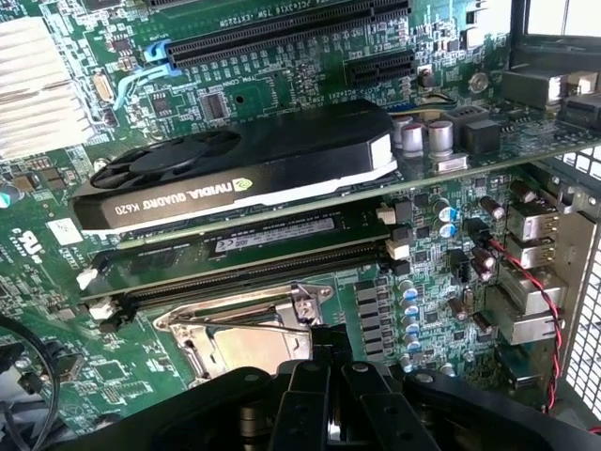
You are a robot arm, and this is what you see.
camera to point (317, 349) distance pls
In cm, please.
Close to 12.9 centimeters.
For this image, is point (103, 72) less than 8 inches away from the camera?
yep
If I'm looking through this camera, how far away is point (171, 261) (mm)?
The camera is 165 millimeters from point (171, 261).
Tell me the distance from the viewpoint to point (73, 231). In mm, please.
Close to 177 millimeters.
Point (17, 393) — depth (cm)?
25.1 centimeters, roughly.
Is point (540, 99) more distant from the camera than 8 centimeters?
yep
